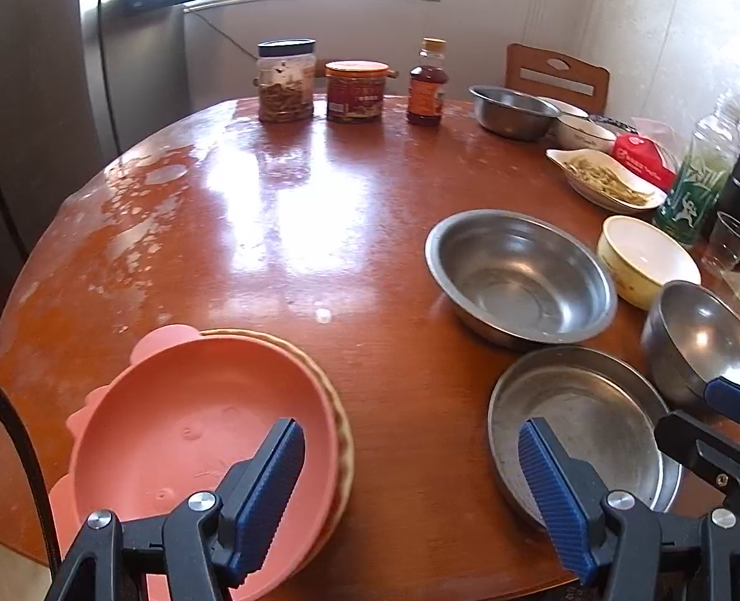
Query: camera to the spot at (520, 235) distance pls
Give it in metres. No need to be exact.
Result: approx. 0.31 m
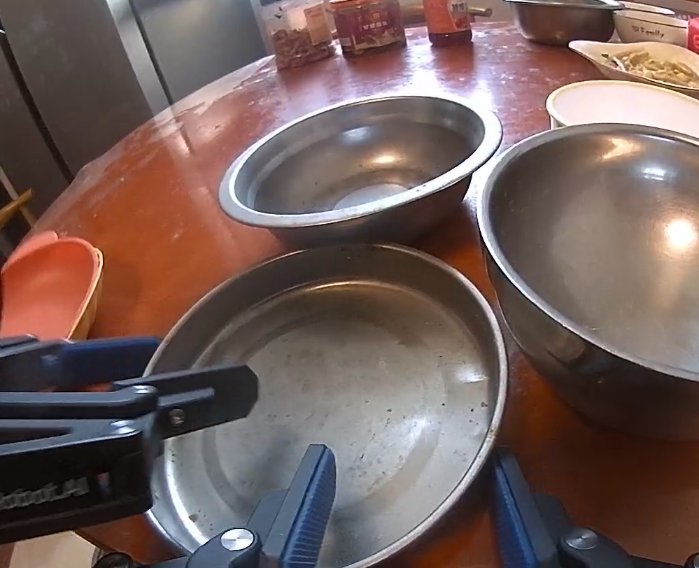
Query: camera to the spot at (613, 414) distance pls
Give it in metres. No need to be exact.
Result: approx. 0.09 m
